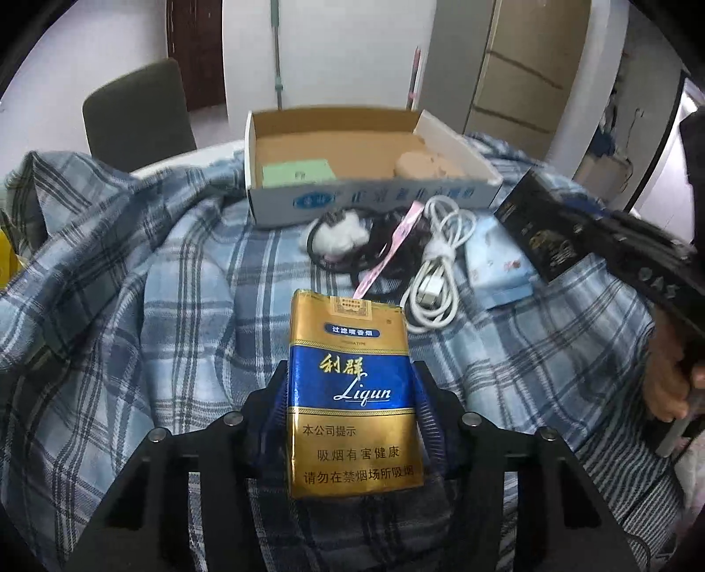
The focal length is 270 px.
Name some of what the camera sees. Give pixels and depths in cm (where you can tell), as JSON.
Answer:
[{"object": "plaid cloth", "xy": [132, 308], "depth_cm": 12.4}, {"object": "light blue pouch", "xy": [498, 264], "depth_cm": 16.3}, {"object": "white pompom", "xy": [337, 233], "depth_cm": 17.1}, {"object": "white USB cable", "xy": [434, 273]}, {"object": "pink hair clip", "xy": [388, 255], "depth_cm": 16.9}]

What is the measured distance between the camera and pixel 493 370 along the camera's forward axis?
132 millimetres

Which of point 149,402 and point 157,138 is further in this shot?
point 157,138

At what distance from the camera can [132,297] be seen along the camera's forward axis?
0.126 m

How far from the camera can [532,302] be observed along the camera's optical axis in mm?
180

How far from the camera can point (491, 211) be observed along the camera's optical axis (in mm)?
256

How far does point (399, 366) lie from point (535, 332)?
12.7cm

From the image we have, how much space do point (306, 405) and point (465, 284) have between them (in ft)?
0.457

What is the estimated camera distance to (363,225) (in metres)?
0.180

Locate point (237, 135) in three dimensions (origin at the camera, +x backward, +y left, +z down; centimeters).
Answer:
(-106.7, 56.2, -79.0)

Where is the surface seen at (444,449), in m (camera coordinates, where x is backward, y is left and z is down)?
(-0.067, -0.027, 0.044)

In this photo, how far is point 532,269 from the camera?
14.7cm

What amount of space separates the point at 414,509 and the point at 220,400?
11.3 centimetres

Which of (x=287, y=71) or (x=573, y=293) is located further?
(x=287, y=71)

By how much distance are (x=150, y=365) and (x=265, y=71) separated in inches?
50.57

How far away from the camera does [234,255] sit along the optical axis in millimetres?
185

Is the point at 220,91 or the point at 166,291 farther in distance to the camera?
the point at 220,91

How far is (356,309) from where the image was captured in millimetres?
123
